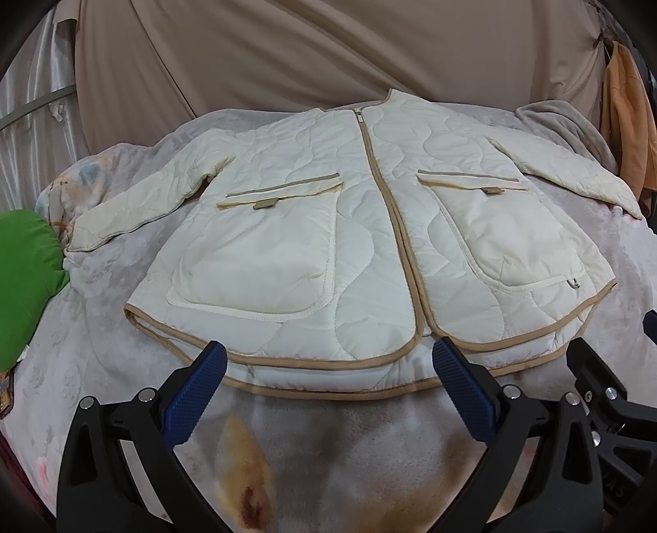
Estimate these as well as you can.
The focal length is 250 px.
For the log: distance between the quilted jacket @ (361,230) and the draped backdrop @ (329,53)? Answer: Looks like 496 millimeters.
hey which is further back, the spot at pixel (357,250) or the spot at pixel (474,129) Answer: Farther: the spot at pixel (474,129)
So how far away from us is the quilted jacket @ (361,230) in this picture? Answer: Approximately 247 millimeters.
